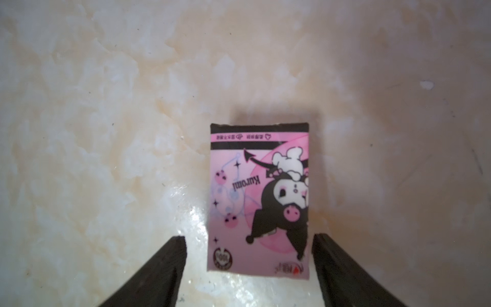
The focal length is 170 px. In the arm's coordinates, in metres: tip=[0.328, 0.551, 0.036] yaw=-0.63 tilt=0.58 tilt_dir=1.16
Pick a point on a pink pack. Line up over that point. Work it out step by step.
Pink pack: at (258, 220)
Going straight down, the gripper lands at: (247, 249)
Offset right in the picture ≈ 0.007 m
Offset up in the picture ≈ 0.018 m
Picture right, in the arm's axes = (cos(yaw), sin(yaw)) = (cos(-0.63), sin(-0.63)) = (0.808, -0.589)
Picture up, in the arm's axes = (-sin(yaw), cos(yaw)) = (0.589, 0.808)
Move = offset right × picture right + offset up × picture up = 0.007 × (0.808, -0.589) + 0.018 × (0.589, 0.808) = (0.016, 0.010) m
Goal = tip + move = (0.328, 0.551) + (0.016, 0.010) = (0.344, 0.561) m
Length of the move = √(0.016² + 0.010²) = 0.019 m
Lined up already (within 0.02 m)? 0.019 < 0.02, so yes
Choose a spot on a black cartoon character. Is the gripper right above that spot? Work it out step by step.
Black cartoon character: at (283, 212)
Going straight down, the gripper lands at: (247, 249)
Offset right in the picture ≈ 0.019 m
Offset up in the picture ≈ 0.021 m
Picture right, in the arm's axes = (cos(yaw), sin(yaw)) = (cos(-0.63), sin(-0.63)) = (0.808, -0.589)
Picture up, in the arm's axes = (-sin(yaw), cos(yaw)) = (0.589, 0.808)
Move = offset right × picture right + offset up × picture up = 0.019 × (0.808, -0.589) + 0.021 × (0.589, 0.808) = (0.028, 0.006) m
Goal = tip + move = (0.328, 0.551) + (0.028, 0.006) = (0.356, 0.557) m
Length of the move = √(0.028² + 0.006²) = 0.029 m
Lined up (within 0.02 m)? 0.029 ≥ 0.02, so no
